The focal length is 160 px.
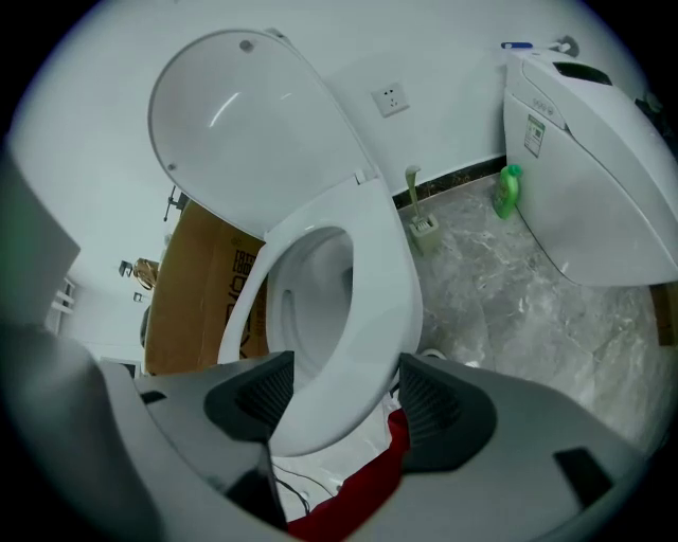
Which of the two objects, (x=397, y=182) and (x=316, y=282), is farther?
(x=397, y=182)

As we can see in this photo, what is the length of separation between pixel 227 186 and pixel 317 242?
0.251 metres

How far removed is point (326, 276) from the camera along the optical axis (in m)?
0.482

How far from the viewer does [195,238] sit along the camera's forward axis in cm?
34.7

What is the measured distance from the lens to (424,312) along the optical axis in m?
0.526

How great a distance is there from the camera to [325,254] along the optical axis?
0.454 meters

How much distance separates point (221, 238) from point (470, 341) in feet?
2.784

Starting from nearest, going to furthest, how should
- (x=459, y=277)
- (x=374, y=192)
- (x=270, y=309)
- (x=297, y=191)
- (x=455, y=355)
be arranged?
(x=374, y=192) < (x=297, y=191) < (x=270, y=309) < (x=455, y=355) < (x=459, y=277)

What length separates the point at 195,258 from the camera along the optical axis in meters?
0.339

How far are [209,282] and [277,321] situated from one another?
22.6cm

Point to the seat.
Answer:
(376, 287)

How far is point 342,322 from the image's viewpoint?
45.0 centimetres

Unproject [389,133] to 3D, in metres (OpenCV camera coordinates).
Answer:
(0.151, -0.440, 0.395)

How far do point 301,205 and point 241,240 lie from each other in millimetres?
279

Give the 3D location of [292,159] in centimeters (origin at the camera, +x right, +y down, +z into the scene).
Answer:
(-8.8, -21.0, 24.9)

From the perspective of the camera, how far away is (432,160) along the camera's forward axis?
471 millimetres

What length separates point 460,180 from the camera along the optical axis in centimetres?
53.6

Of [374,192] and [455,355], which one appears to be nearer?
[374,192]
